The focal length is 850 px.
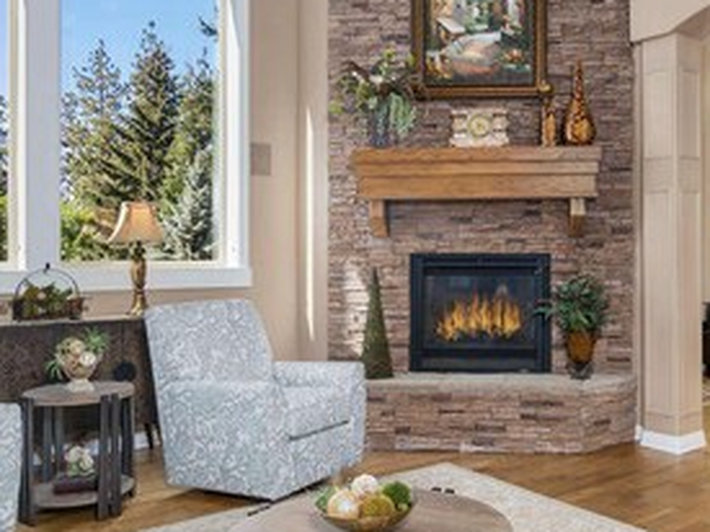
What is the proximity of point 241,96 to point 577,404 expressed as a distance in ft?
10.0

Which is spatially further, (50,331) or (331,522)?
(50,331)

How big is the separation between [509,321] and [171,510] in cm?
253

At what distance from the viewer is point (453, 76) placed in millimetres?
5779

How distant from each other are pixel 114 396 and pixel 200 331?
1.95 ft

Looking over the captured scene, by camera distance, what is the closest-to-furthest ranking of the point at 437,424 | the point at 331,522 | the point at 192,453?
1. the point at 331,522
2. the point at 192,453
3. the point at 437,424

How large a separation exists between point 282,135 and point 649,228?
2647mm

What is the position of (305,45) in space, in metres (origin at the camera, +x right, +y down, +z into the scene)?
(-0.33, -1.59, 6.23)

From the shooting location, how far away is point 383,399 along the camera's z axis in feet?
17.8

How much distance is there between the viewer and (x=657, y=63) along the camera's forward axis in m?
5.23

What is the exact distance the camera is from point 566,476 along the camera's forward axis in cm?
463

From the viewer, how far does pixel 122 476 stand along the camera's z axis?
181 inches

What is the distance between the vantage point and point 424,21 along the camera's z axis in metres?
5.83

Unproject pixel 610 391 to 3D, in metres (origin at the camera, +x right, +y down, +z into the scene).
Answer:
(1.62, 0.79, 5.20)

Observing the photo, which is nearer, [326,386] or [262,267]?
[326,386]

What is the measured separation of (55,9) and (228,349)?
88.8 inches

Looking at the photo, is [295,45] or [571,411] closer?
[571,411]

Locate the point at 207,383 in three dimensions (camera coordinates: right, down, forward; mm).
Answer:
(-714, 589, 4460)

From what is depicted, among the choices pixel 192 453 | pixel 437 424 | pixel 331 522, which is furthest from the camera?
pixel 437 424

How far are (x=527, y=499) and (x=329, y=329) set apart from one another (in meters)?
2.24

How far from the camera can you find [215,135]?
601cm

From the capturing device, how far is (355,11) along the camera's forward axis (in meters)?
5.95

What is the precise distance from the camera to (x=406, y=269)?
5906 millimetres
